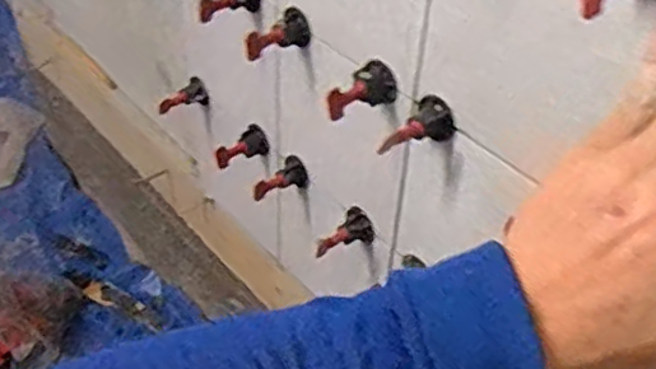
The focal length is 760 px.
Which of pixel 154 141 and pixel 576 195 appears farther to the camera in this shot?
pixel 154 141

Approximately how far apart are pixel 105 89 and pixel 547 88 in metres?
0.715

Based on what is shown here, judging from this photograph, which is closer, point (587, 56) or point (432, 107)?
point (587, 56)

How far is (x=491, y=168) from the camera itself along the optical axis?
496mm

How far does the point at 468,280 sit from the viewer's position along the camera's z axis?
337 millimetres

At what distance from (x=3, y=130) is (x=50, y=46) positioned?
347mm

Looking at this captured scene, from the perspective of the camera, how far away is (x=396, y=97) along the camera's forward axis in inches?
20.92

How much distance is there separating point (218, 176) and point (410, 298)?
0.555 metres

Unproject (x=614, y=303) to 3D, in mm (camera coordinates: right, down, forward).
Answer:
(115, 48, 313)

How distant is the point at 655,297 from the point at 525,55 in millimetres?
172

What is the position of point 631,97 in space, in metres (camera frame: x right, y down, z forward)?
(0.131, -0.038, 0.340)

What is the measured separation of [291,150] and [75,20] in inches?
23.82

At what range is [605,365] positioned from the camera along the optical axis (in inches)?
12.76

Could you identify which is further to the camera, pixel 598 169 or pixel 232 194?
pixel 232 194

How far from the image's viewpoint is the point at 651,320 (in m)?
0.311

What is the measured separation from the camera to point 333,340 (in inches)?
13.01

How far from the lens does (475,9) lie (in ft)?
1.456

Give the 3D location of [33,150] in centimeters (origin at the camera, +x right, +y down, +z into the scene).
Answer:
(-55.4, -6.4, 139.9)

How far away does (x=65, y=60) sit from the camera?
1.108 metres

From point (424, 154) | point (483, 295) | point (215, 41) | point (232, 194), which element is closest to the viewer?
point (483, 295)

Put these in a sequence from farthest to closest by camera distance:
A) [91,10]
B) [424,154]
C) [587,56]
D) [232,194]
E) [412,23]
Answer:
[91,10]
[232,194]
[424,154]
[412,23]
[587,56]

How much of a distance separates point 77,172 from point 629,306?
1.226 meters

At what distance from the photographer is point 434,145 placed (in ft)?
1.718
